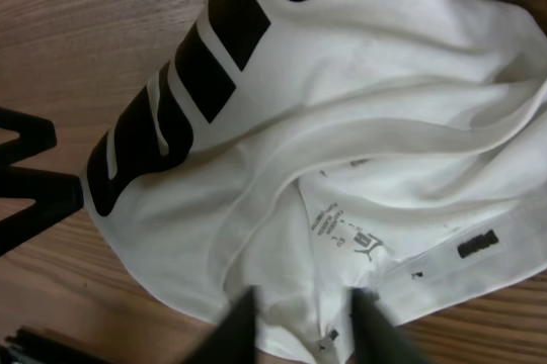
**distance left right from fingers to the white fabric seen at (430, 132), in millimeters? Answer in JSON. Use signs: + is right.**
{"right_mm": 37}

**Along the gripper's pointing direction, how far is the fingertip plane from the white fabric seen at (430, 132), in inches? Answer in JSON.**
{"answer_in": 1.1}

